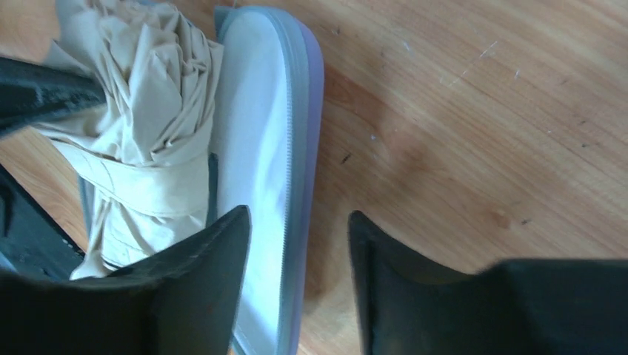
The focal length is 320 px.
**Question:** What is the current distance between the fingertips and the beige umbrella?
**Answer:** I estimate 3.0 inches.

